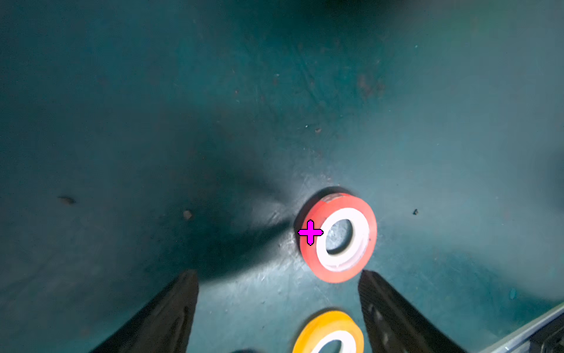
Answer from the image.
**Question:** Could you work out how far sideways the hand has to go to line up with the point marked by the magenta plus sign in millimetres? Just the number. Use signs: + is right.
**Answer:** 18

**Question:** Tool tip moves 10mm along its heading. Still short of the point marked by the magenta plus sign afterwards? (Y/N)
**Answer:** Y.

